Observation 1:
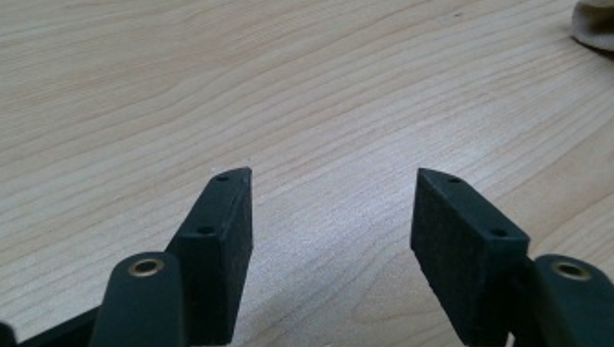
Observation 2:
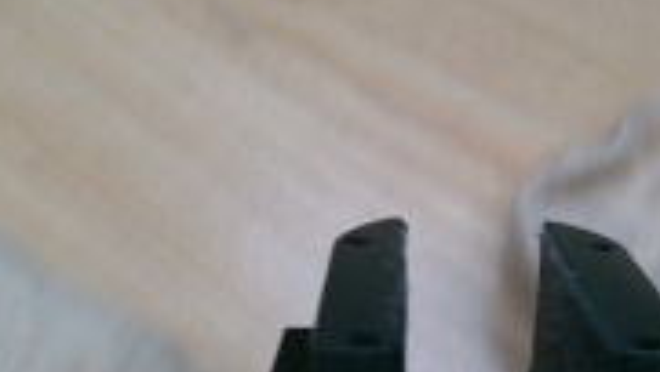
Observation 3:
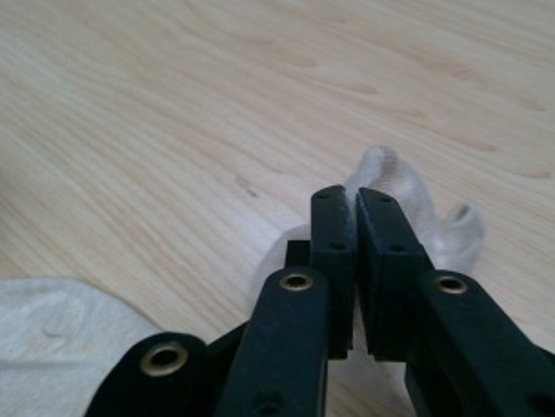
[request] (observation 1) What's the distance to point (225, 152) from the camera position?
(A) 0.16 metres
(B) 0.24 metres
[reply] (A) 0.16 metres
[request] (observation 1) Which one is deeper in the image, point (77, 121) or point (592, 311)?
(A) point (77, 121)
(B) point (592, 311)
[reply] (A) point (77, 121)
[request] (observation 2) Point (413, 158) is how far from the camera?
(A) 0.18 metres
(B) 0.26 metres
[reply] (A) 0.18 metres
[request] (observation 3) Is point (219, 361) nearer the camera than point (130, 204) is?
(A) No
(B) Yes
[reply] (B) Yes
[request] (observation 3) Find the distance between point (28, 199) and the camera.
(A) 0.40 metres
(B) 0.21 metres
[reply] (B) 0.21 metres
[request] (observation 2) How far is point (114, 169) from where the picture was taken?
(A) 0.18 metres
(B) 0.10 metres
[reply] (A) 0.18 metres
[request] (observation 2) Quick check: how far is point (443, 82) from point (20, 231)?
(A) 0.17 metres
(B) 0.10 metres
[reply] (B) 0.10 metres
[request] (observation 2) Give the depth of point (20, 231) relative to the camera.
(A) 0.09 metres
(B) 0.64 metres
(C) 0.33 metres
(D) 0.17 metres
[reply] (D) 0.17 metres
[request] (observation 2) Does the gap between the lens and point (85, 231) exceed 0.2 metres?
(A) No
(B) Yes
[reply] (A) No
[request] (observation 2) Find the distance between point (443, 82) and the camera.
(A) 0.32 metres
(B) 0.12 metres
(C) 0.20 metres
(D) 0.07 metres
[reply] (C) 0.20 metres
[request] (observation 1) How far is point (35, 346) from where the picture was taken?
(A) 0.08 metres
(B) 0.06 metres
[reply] (B) 0.06 metres
